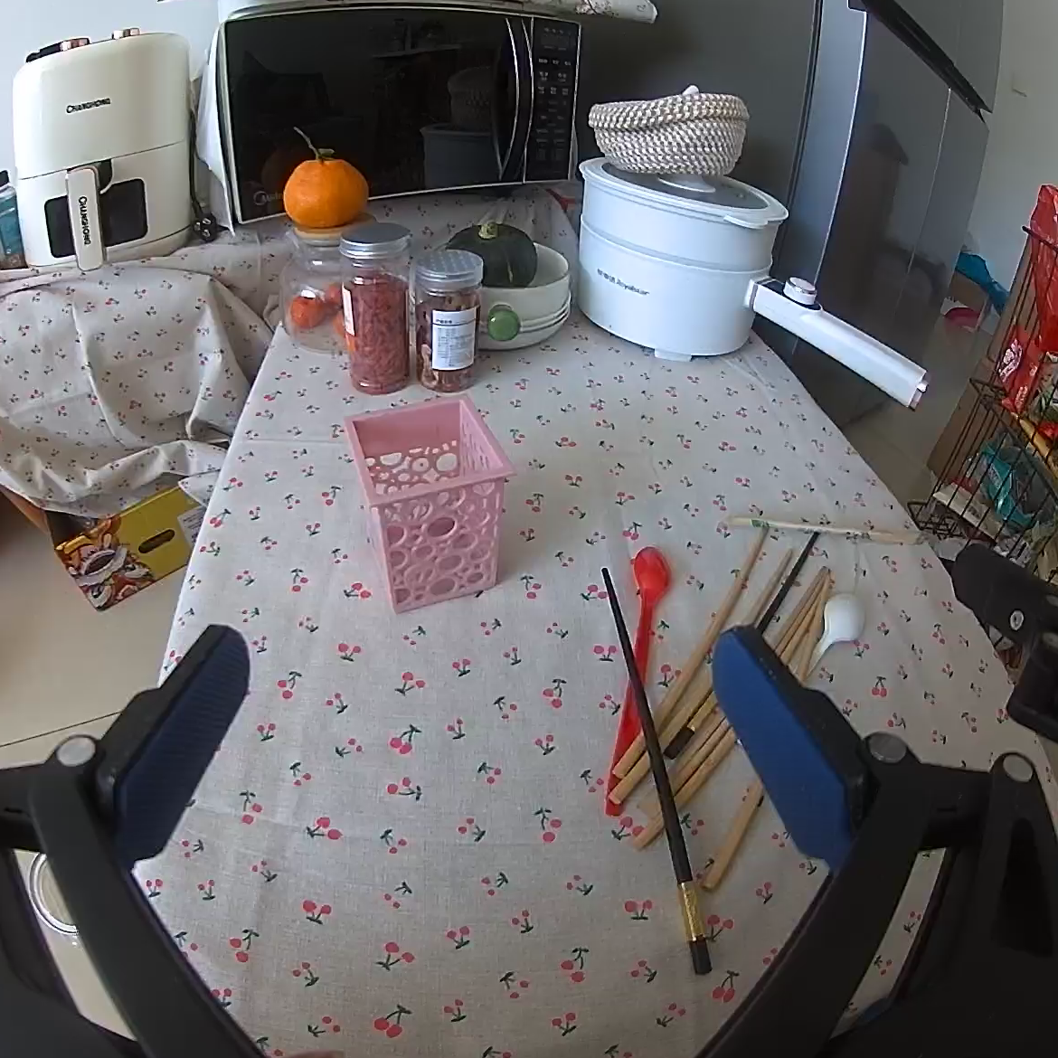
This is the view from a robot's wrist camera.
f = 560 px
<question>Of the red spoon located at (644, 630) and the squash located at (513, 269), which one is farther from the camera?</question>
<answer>squash</answer>
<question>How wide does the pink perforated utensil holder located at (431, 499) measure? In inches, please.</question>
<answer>2.8</answer>
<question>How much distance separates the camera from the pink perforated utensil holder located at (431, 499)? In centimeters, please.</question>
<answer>28.0</answer>
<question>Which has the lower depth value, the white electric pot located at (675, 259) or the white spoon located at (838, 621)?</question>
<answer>white spoon</answer>
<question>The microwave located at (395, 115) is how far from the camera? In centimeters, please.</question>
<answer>54.2</answer>
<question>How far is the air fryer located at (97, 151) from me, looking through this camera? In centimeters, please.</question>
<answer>42.9</answer>
